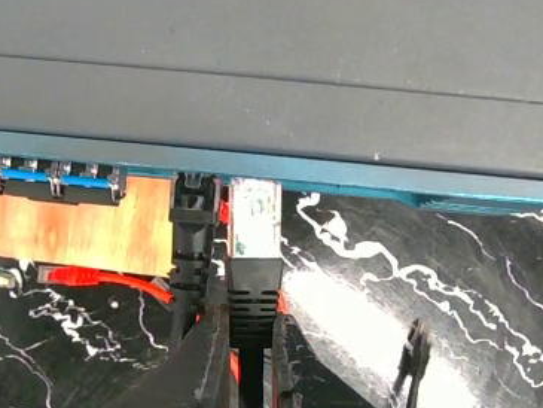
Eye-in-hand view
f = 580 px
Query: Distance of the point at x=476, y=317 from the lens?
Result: 422 millimeters
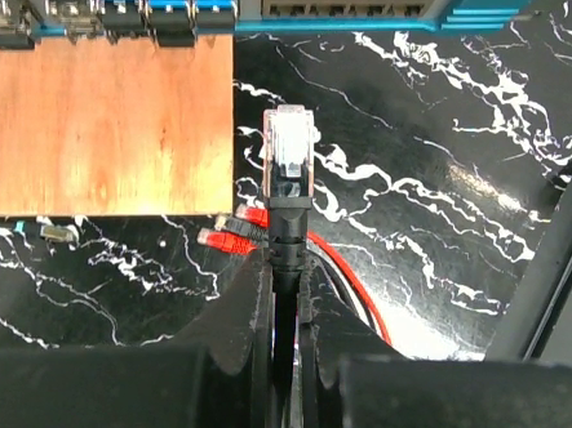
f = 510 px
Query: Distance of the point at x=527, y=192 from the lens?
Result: 466 millimeters
